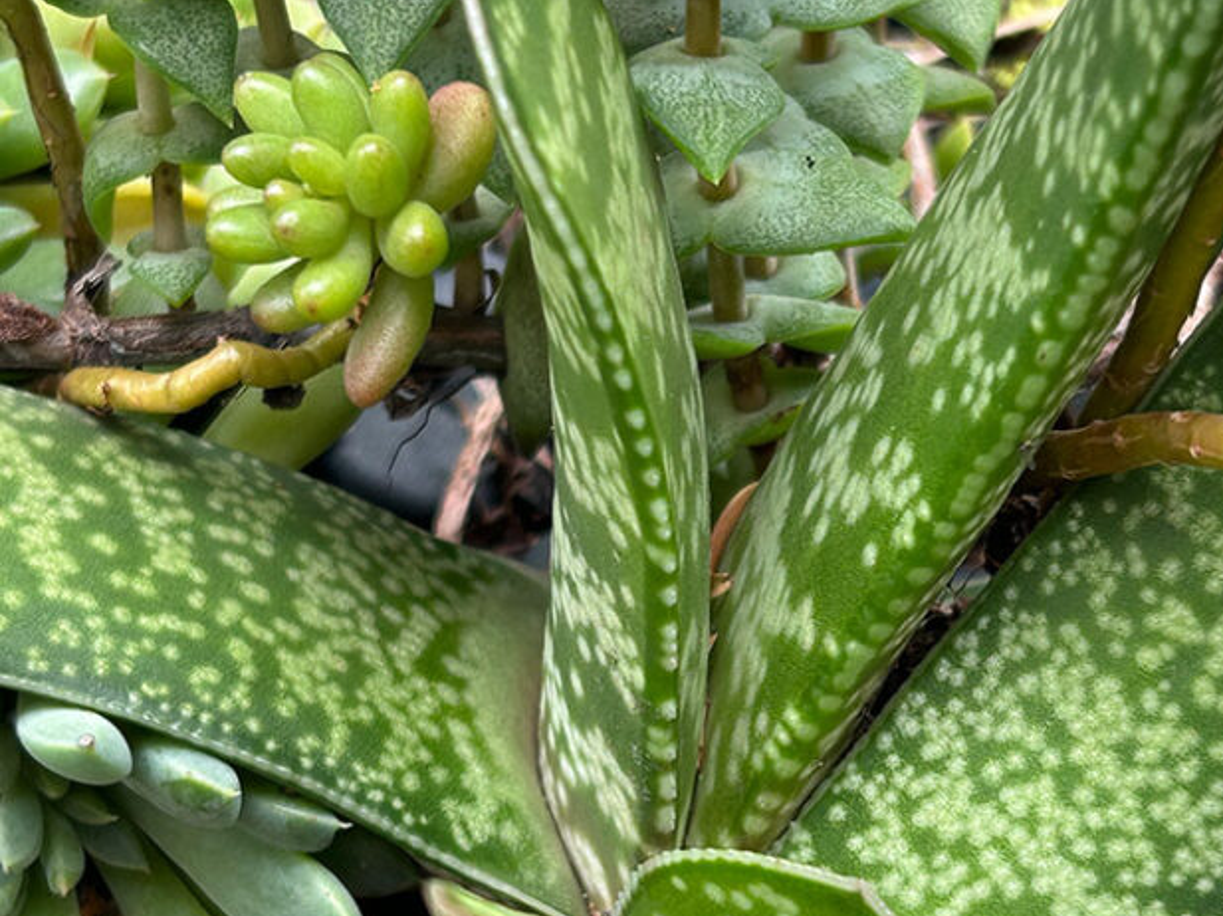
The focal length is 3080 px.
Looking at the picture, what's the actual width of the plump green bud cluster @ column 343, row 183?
roughly 3.7 cm
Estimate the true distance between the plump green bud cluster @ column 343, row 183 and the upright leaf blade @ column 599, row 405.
roughly 5.4 cm
